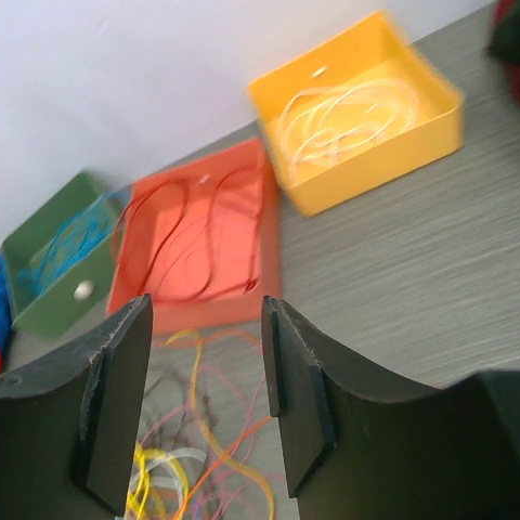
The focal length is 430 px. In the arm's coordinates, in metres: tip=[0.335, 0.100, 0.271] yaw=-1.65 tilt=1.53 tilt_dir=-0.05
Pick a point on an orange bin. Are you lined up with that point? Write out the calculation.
Orange bin: at (199, 237)
Where the gripper would land, going straight down: (372, 457)
Error right in the image ≈ -0.156 m
Error up in the image ≈ 0.274 m
Image right, in the arm's axes = (cos(yaw), sin(yaw)) = (cos(-1.65), sin(-1.65)) = (-0.079, -0.997)
Image up, in the arm's axes = (-sin(yaw), cos(yaw)) = (0.997, -0.079)
Move = error right × image right + error up × image up = -0.156 × (-0.079, -0.997) + 0.274 × (0.997, -0.079) = (0.286, 0.134) m
Target = tip + move = (0.335, 0.100) + (0.286, 0.134) = (0.621, 0.234) m
Length of the move = √(0.286² + 0.134²) = 0.316 m
Lined up (within 0.02 m)? 0.316 ≥ 0.02, so no
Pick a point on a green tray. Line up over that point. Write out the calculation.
Green tray: at (48, 314)
Where the gripper would land, going straight down: (372, 457)
Error right in the image ≈ -0.349 m
Error up in the image ≈ 0.191 m
Image right, in the arm's axes = (cos(yaw), sin(yaw)) = (cos(-1.65), sin(-1.65)) = (-0.079, -0.997)
Image up, in the arm's axes = (-sin(yaw), cos(yaw)) = (0.997, -0.079)
Move = error right × image right + error up × image up = -0.349 × (-0.079, -0.997) + 0.191 × (0.997, -0.079) = (0.218, 0.333) m
Target = tip + move = (0.335, 0.100) + (0.218, 0.333) = (0.553, 0.433) m
Length of the move = √(0.218² + 0.333²) = 0.398 m
Lined up before the move (within 0.02 m)? 0.398 ≥ 0.02, so no
